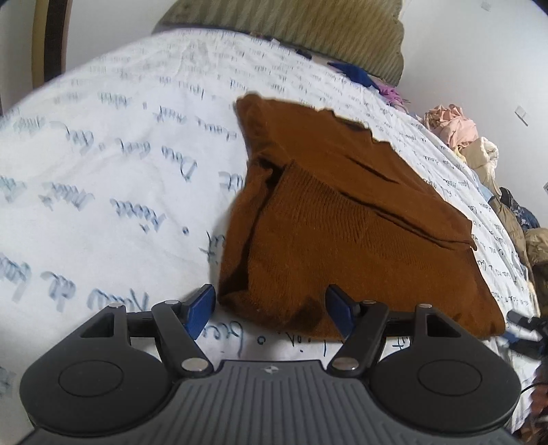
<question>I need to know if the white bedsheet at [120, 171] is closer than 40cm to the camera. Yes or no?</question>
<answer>yes</answer>
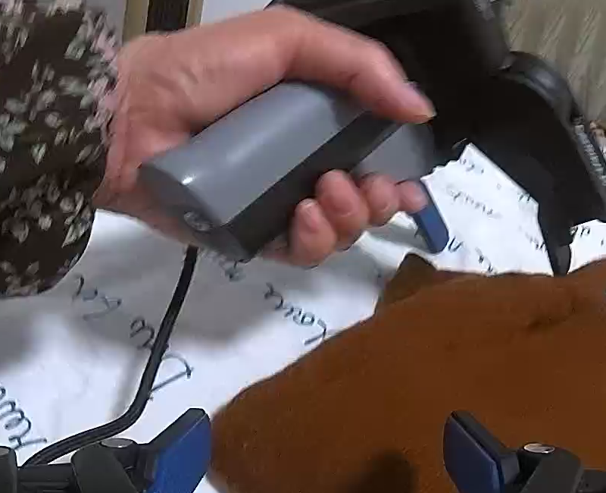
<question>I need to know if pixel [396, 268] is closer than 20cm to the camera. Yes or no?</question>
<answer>no</answer>
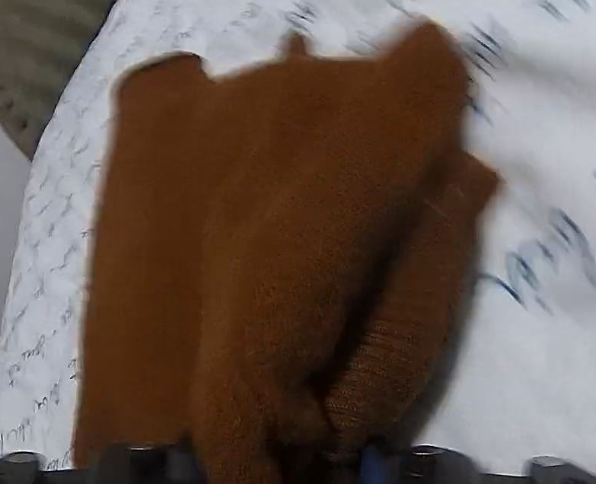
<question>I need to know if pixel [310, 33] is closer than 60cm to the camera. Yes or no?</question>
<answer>yes</answer>
